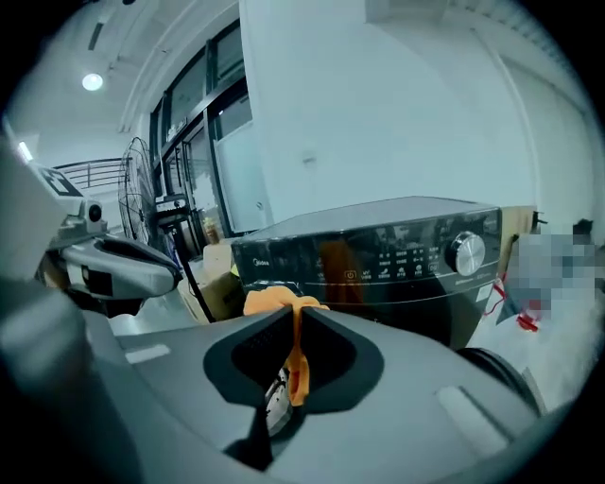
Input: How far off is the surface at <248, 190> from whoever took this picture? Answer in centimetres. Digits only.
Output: 155.3
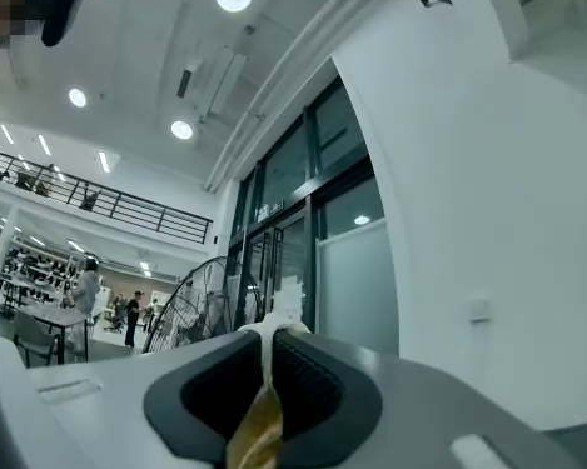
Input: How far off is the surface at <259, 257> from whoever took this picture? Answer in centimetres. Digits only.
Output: 284.4
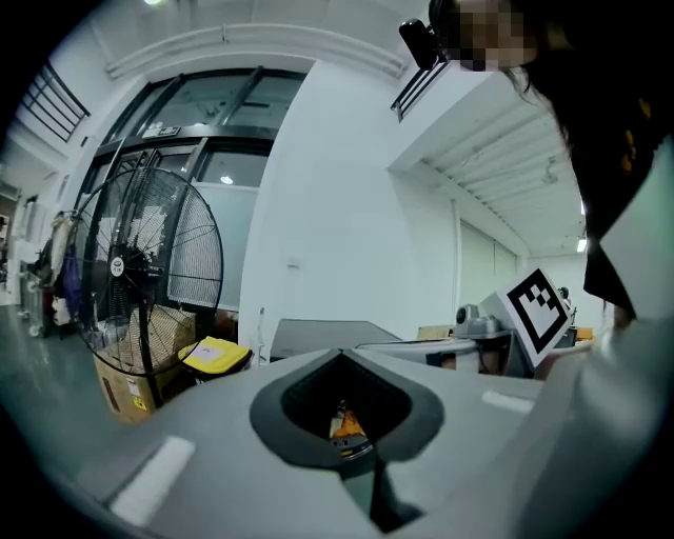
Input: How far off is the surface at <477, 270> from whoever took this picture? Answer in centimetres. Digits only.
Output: 213.5
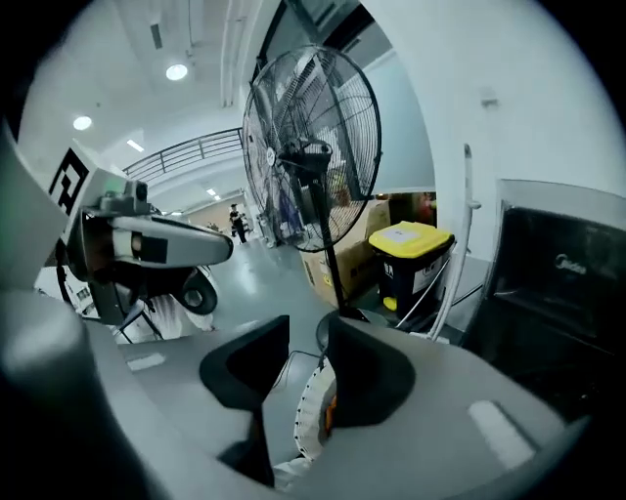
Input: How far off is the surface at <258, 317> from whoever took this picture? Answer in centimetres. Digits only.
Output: 131.0
